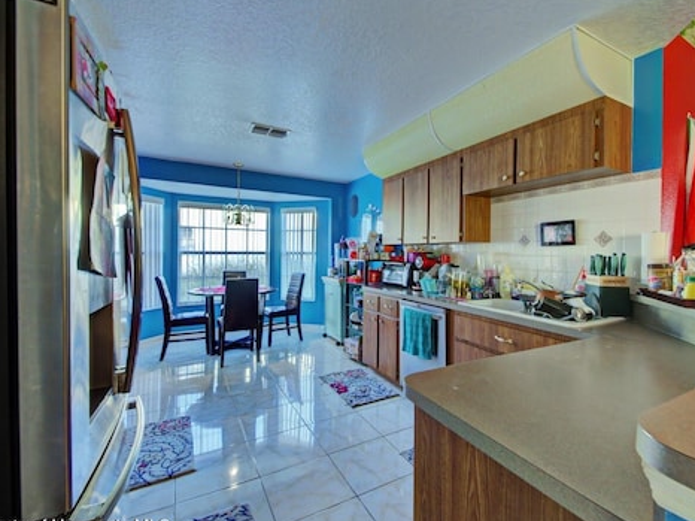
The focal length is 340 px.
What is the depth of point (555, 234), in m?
2.46
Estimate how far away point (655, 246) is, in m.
1.84
